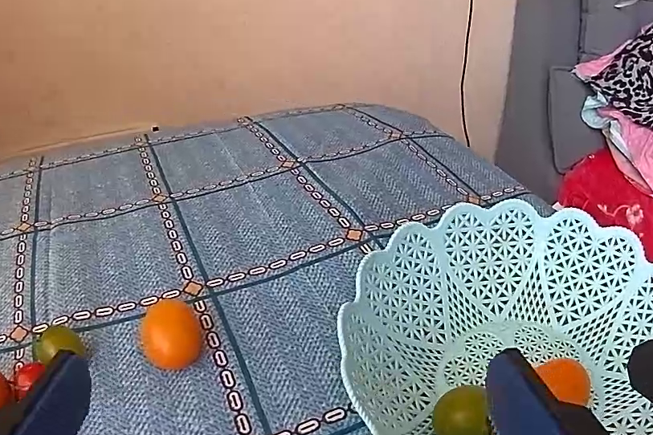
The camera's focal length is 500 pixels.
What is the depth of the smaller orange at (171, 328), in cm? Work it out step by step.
Actual size ~ 4.1 cm
Endpoints: (171, 299), (171, 370)
Size in pixels = 370 - 299 = 71 px
Distance = focal length * actual size / size in pixels = 500 * 4.1 / 71 = 28.9 cm
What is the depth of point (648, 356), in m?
0.127
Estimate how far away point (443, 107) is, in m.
1.466
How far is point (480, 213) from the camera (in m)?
0.304
